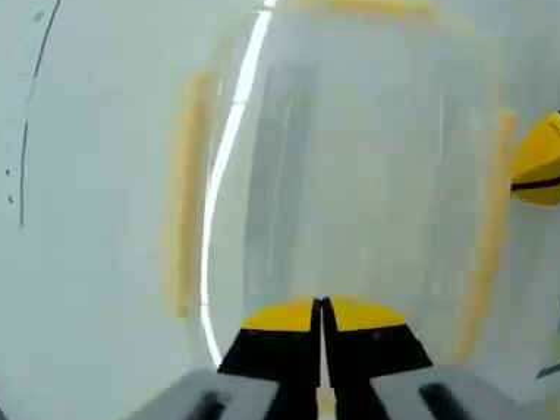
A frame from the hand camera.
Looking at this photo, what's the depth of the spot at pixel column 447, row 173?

I'd say 0.181 m.

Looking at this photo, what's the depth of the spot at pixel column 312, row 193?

I'd say 0.202 m.

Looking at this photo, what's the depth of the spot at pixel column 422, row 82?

I'd say 0.176 m.

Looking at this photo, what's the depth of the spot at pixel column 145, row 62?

I'd say 0.218 m.

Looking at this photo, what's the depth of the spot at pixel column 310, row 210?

I'd say 0.204 m.

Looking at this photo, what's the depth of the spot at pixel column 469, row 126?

I'd say 0.173 m.

